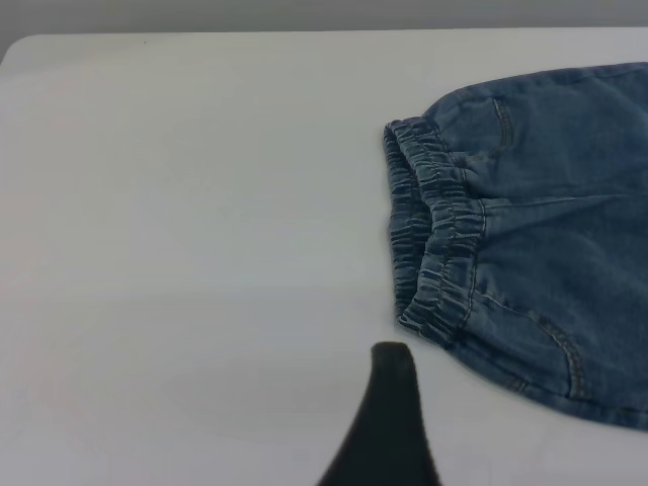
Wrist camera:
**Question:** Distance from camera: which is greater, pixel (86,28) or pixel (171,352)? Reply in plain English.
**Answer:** pixel (86,28)

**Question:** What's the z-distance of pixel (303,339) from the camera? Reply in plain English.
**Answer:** Roughly 482 mm from the viewpoint.

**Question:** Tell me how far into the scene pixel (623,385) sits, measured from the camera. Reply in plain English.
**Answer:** Its depth is about 446 mm.

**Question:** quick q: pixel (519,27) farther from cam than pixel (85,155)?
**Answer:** yes

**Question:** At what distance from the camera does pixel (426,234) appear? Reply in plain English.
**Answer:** 528 mm, roughly.

